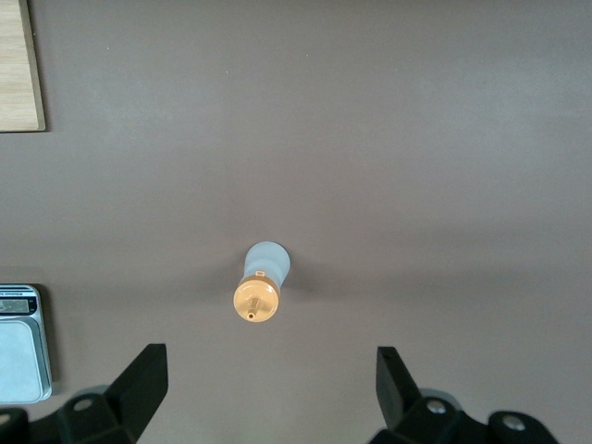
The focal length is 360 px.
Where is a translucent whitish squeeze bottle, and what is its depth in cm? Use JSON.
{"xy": [268, 259], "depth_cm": 49.5}
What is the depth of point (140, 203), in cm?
55.7
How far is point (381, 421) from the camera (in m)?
0.623
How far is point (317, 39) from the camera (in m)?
0.509
